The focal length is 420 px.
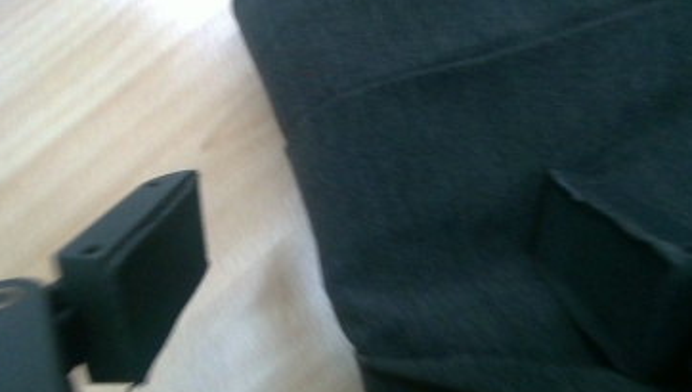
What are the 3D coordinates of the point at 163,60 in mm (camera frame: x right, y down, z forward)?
(-71, -53, 161)

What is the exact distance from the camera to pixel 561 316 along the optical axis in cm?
9.2

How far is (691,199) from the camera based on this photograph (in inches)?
3.88

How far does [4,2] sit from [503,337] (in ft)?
0.785

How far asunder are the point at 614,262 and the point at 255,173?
0.104 metres

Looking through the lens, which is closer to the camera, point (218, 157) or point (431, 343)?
point (431, 343)

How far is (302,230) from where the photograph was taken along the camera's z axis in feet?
0.427

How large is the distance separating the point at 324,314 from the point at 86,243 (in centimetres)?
6.7

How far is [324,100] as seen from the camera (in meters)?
0.120

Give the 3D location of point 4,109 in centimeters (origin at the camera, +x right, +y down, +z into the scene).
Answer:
(-13.7, -3.4, 16.5)

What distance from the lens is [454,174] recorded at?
0.105 meters

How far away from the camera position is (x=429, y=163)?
107 millimetres

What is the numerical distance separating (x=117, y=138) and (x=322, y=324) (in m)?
0.102

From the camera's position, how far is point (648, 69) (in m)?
0.108

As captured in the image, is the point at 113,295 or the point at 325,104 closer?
the point at 113,295

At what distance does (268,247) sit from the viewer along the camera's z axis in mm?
130

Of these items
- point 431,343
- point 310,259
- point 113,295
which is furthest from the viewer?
point 310,259

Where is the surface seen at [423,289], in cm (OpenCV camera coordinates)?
(1.9, 2.2, 9.9)

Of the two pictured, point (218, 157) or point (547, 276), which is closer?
point (547, 276)

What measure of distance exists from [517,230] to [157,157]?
0.120 metres

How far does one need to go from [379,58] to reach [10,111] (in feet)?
0.492

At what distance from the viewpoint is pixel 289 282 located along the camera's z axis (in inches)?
4.93

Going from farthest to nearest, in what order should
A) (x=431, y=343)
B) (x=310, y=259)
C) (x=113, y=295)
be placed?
(x=310, y=259) → (x=431, y=343) → (x=113, y=295)
